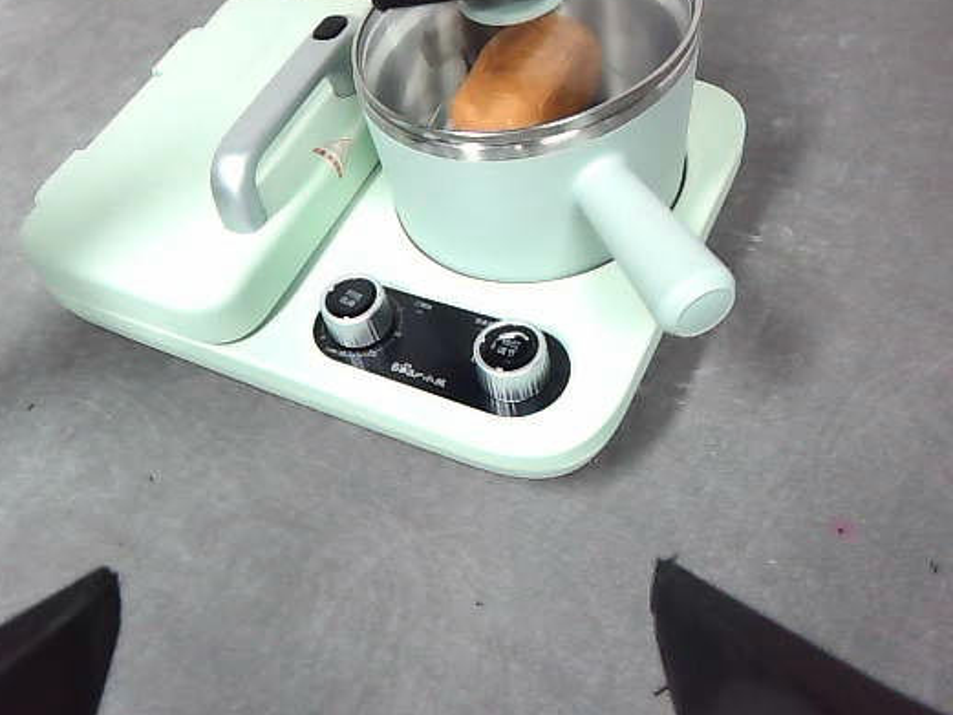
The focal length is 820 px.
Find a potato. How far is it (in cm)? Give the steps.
Pixel: (524, 72)
Edges: (453, 99), (600, 50)
Size in pixels = sqrt((600 - 453)^2 + (99 - 50)^2) = 155 px
Physical size: about 7.5 cm
Distance from the camera = focal length * physical size / size in pixels = 820 * 7.5 / 155 = 39.7 cm
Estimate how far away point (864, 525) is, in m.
0.36
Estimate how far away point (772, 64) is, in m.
0.53
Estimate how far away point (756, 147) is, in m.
0.50
